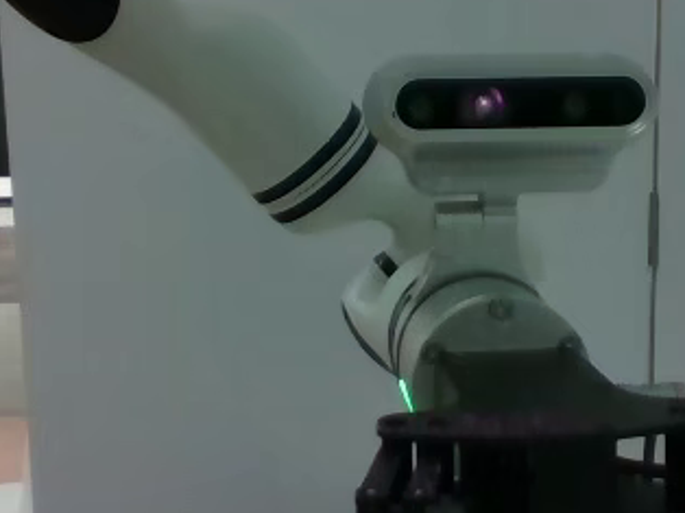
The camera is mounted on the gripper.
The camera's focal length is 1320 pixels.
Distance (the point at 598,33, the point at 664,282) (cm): 14.7
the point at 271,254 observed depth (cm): 76.3
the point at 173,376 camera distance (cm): 78.2
